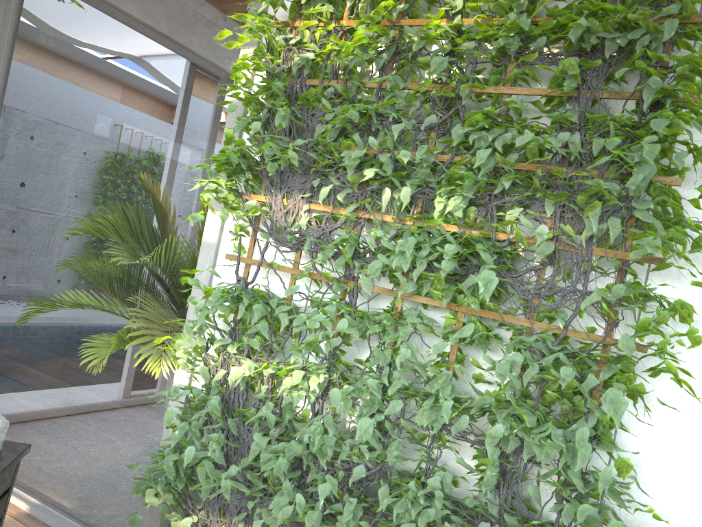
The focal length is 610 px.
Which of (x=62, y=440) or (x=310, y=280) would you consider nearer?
(x=310, y=280)

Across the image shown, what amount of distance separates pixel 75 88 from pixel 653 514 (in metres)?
2.91

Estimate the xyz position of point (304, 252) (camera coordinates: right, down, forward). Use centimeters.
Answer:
(-15, -4, 203)

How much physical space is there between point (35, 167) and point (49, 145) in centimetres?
14

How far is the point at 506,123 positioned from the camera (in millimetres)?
1750

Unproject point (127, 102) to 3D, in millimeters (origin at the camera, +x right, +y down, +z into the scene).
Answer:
(-1007, -726, 2744)

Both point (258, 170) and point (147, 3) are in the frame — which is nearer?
point (258, 170)

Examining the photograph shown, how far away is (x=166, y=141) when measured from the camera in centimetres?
261

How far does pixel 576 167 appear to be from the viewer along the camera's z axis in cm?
166

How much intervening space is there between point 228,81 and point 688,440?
2.04 m

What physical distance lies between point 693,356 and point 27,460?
2785 mm

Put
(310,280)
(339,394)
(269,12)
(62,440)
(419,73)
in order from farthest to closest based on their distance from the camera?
(62,440) → (269,12) → (310,280) → (419,73) → (339,394)

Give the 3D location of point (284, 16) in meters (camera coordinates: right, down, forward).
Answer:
(-0.24, -0.89, 2.19)

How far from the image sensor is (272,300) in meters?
2.05

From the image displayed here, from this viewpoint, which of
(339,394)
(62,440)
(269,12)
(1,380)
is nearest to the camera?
(339,394)

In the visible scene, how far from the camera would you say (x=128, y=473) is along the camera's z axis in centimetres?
253

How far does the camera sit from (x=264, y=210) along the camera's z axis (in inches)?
83.8

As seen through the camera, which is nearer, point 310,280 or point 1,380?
point 310,280

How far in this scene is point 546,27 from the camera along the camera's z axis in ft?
5.50

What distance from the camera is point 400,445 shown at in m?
1.83

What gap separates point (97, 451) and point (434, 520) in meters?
1.58

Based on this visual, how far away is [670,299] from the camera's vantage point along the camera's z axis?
1.65m

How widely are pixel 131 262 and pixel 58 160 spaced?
2.39 feet
